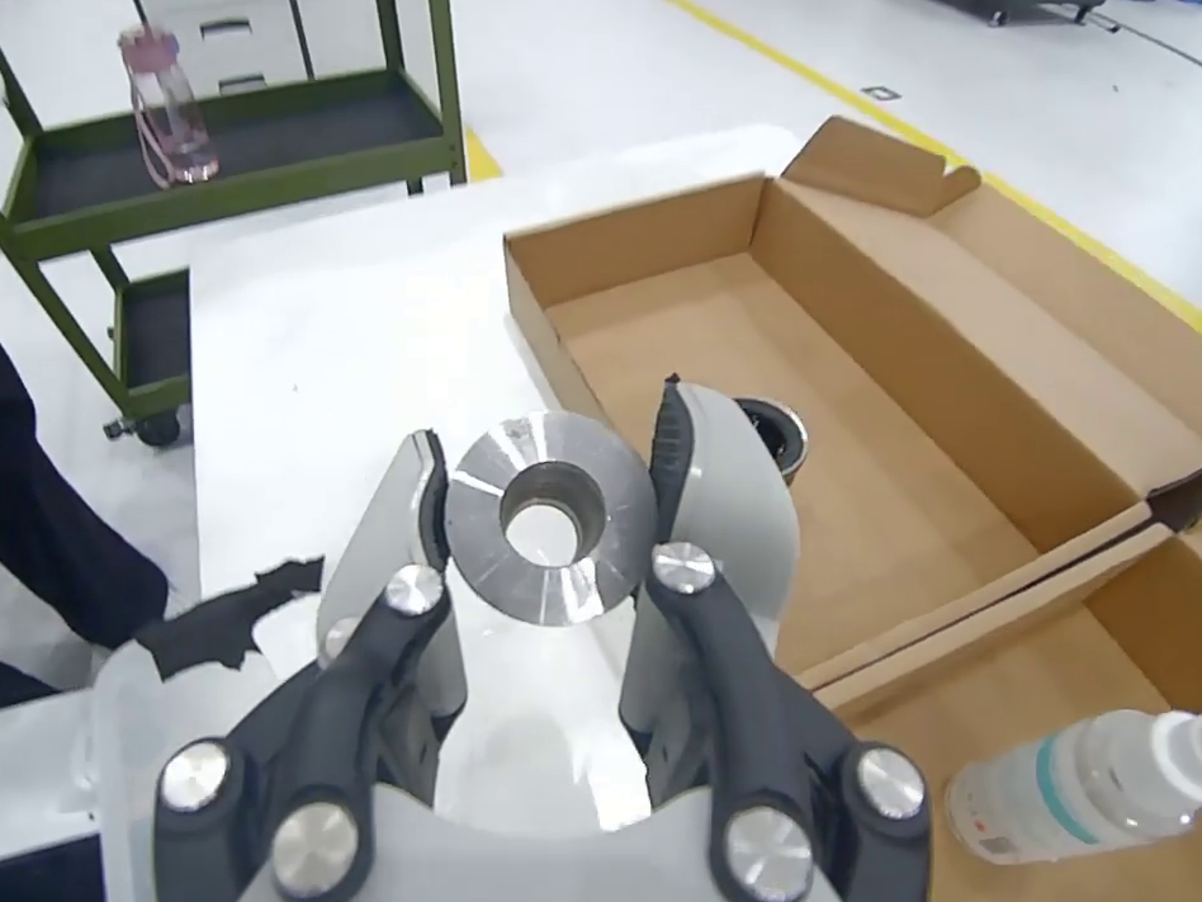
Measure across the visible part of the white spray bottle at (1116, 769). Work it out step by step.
Physical size ~ 3.9 cm
Edge pixels: (1105, 713), (1132, 847)
Size in pixels = sqrt((1132 - 1105)**2 + (847 - 713)**2) = 137 px
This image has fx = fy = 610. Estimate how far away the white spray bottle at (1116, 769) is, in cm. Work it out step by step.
Depth = focal length * physical size / size in pixels = 610 * 3.9 / 137 = 17.4 cm
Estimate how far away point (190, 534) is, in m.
1.10
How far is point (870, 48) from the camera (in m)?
2.52
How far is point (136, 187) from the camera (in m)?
0.95
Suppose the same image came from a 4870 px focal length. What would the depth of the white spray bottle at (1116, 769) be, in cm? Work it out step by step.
Depth = focal length * physical size / size in pixels = 4870 * 3.9 / 137 = 138.6 cm
